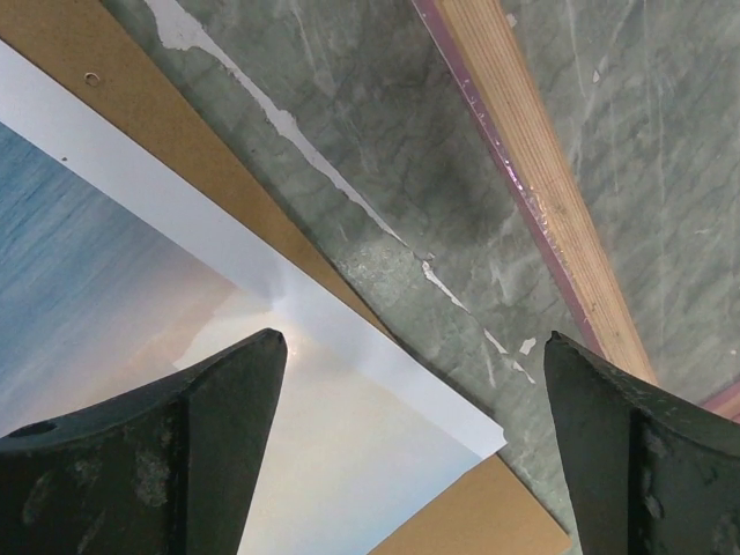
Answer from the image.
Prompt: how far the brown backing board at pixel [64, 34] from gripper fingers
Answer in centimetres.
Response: 11.6

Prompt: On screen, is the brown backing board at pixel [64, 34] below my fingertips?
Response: no

